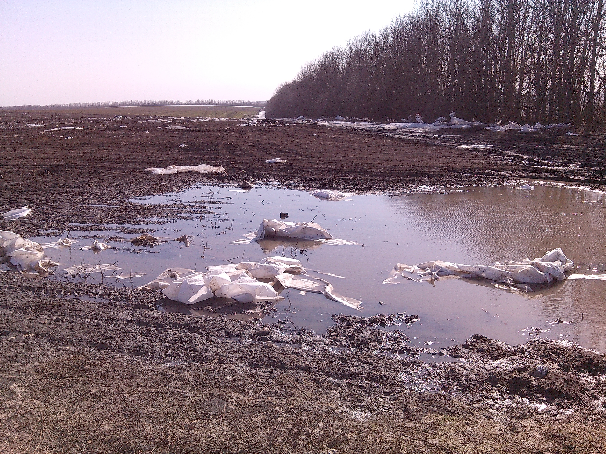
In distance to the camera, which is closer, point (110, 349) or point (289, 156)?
point (110, 349)

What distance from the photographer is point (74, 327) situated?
11.3 feet

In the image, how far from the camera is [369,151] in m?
15.5

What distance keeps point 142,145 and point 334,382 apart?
1657cm

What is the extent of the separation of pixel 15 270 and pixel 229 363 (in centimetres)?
334

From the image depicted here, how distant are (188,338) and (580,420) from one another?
8.51ft

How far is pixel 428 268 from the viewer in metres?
4.89

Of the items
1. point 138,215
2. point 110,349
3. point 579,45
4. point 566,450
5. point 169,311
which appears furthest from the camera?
point 579,45

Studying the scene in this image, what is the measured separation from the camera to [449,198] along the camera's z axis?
8.77m

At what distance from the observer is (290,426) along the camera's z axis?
227 centimetres

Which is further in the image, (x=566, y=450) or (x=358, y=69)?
(x=358, y=69)

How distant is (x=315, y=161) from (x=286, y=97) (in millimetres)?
55895

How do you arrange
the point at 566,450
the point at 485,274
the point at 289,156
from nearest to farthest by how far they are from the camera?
the point at 566,450 < the point at 485,274 < the point at 289,156

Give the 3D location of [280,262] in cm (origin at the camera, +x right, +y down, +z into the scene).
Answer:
(-25, 40, 489)

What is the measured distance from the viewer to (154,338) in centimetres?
331

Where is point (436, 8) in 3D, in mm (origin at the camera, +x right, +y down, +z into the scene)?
(10949, -17916, 35594)

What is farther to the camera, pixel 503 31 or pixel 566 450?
pixel 503 31

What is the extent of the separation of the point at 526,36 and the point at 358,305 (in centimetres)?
2814

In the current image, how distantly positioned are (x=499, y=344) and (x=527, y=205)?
5.55 meters

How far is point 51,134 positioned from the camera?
21.8m

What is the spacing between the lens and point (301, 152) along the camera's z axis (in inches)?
593

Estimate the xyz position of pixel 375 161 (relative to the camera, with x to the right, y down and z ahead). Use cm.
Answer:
(219, -197, 1309)

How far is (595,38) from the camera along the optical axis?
2120 cm
